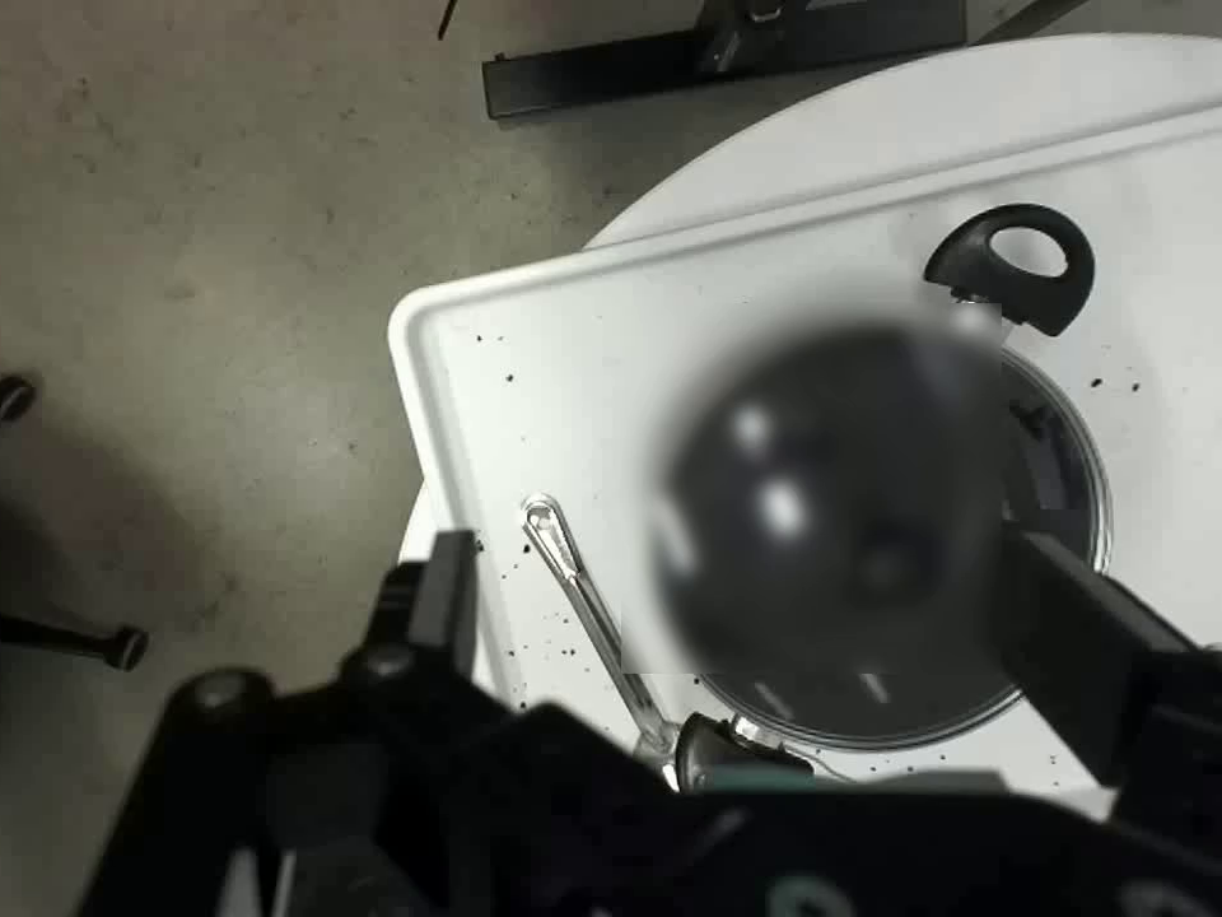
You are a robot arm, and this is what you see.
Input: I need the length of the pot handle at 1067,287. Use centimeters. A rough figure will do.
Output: About 8 cm.
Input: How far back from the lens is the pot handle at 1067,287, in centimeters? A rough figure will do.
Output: About 49 cm.
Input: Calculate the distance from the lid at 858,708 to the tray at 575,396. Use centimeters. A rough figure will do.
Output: About 27 cm.
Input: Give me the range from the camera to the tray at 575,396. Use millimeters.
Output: About 642 mm.
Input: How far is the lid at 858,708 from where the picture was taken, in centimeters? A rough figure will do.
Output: About 57 cm.
